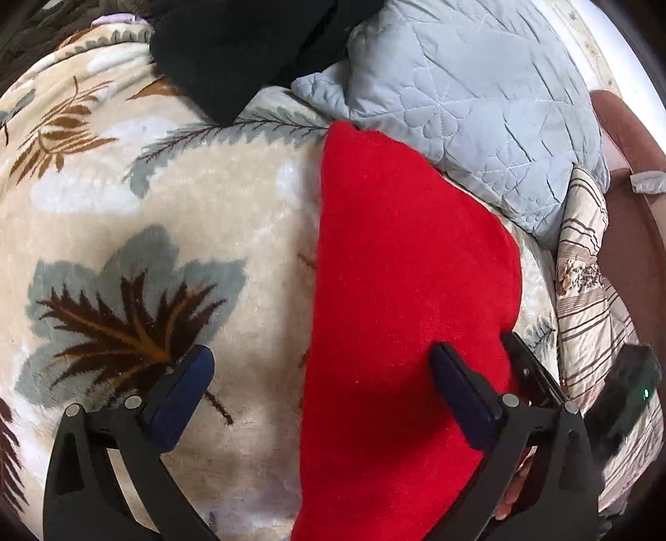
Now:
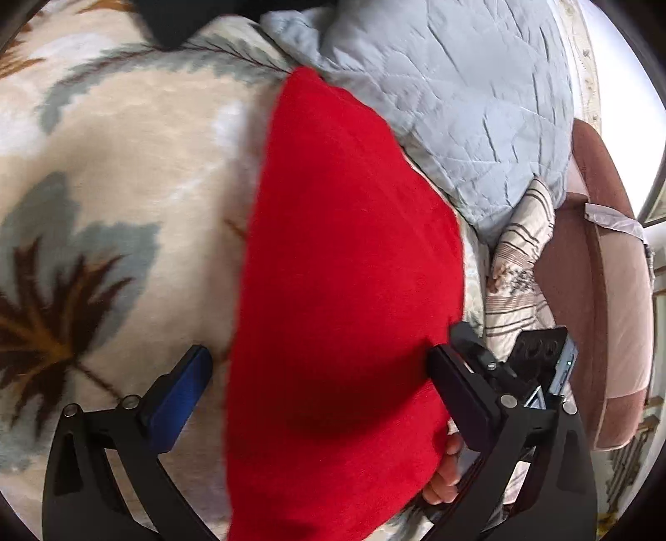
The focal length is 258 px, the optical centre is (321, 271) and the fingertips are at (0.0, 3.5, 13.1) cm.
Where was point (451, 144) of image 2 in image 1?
[483, 157]
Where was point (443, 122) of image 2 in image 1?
[470, 139]
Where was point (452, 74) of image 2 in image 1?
[461, 91]
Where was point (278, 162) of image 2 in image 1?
[328, 204]
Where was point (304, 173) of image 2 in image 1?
[348, 212]
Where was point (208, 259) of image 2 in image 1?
[286, 285]
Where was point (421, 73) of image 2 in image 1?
[435, 100]
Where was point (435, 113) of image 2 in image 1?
[459, 132]
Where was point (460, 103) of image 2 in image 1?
[478, 116]
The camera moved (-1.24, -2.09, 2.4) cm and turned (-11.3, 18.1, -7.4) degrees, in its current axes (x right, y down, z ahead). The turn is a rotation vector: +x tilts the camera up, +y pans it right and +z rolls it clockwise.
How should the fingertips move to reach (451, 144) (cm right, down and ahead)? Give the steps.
Match in image 1: (483, 157)
Lens distortion: too large to triangulate
Estimated depth ~ 23.3 cm
Right of the camera ~ 14.3 cm
Down from the camera ~ -14.1 cm
From the fingertips = (right, down, depth) - fingertips = (14.3, -14.1, 23.3) - (0.0, 3.5, 13.1) = (14.3, -17.6, 10.2) cm
Would the fingertips close on that exact spot? no
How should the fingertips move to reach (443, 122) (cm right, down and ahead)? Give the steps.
Match in image 1: (470, 139)
Lens distortion: too large to triangulate
Estimated depth ~ 20.7 cm
Right of the camera ~ 12.4 cm
Down from the camera ~ -15.1 cm
From the fingertips = (right, down, depth) - fingertips = (12.4, -15.1, 20.7) - (0.0, 3.5, 13.1) = (12.4, -18.6, 7.6) cm
Would the fingertips close on that exact spot? no
